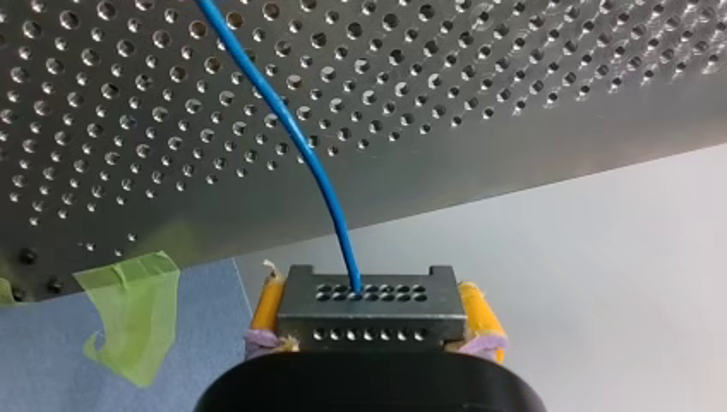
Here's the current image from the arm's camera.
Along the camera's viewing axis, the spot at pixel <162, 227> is 34.9 cm out.
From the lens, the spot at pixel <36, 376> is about 46.7 cm away.
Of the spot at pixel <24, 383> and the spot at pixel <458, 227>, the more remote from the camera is the spot at pixel <24, 383>.
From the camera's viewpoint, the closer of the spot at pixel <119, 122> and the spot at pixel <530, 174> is the spot at pixel <119, 122>.
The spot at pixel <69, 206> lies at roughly 33.0 cm from the camera.
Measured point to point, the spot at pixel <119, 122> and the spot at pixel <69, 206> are 7.4 cm apart.
